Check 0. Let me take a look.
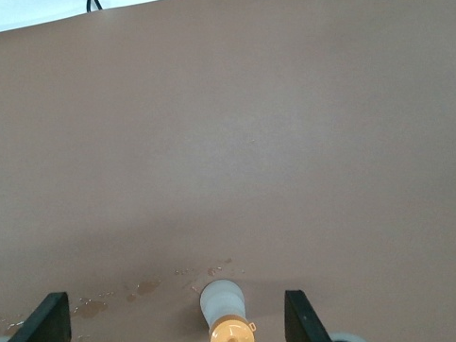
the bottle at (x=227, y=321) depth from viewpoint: 42.4 centimetres
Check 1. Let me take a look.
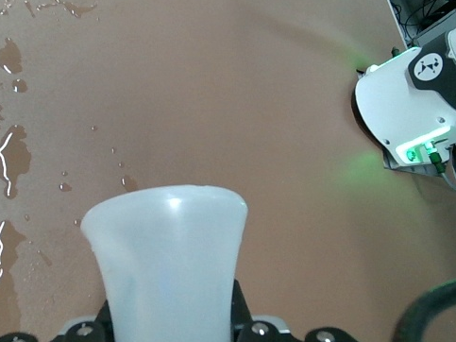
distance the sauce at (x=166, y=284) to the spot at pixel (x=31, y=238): 21.0 centimetres
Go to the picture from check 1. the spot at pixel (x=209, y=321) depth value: 11.5 centimetres
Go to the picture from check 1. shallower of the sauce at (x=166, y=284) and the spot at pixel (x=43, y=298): The sauce at (x=166, y=284)
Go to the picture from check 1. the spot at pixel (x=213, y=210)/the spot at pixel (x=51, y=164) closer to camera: The spot at pixel (x=213, y=210)
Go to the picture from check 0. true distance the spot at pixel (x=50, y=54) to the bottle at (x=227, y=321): 50.1 centimetres
